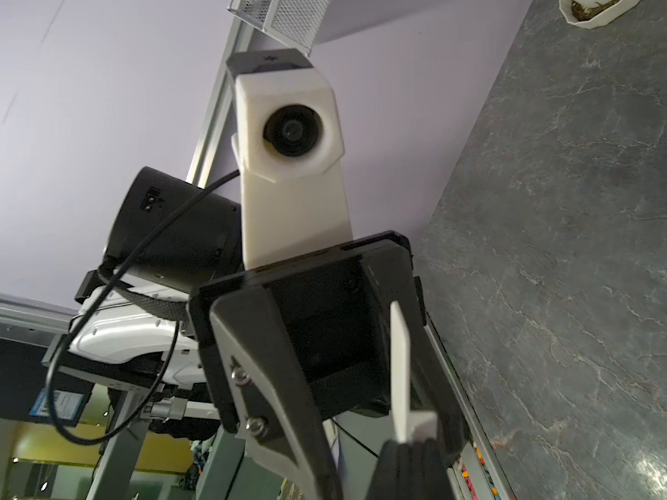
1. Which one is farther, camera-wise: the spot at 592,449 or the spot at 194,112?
spot at 194,112
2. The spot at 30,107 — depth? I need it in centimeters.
66.8
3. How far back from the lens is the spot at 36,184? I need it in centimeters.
71.3
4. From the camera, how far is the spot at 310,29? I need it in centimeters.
50.7
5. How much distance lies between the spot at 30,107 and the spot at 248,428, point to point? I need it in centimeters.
70.4
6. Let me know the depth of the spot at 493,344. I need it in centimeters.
44.9
